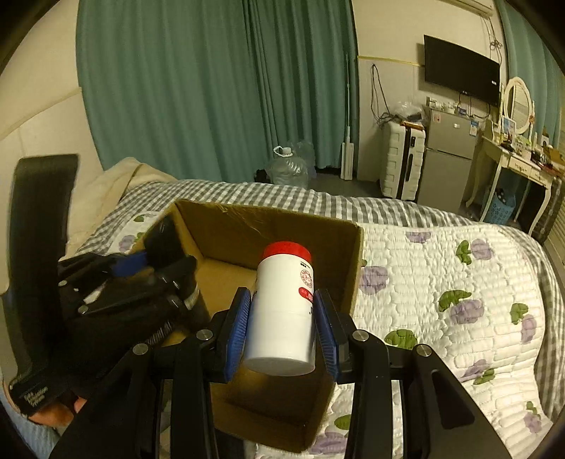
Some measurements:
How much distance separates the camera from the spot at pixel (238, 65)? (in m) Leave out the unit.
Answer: 1.356
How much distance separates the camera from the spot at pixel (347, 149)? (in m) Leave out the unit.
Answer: 1.818
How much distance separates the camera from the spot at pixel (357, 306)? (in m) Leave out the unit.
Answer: 0.246
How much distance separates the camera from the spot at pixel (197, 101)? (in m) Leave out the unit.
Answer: 1.122
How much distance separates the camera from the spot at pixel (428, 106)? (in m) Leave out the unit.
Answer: 1.109
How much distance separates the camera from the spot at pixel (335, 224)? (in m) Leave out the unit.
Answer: 0.193
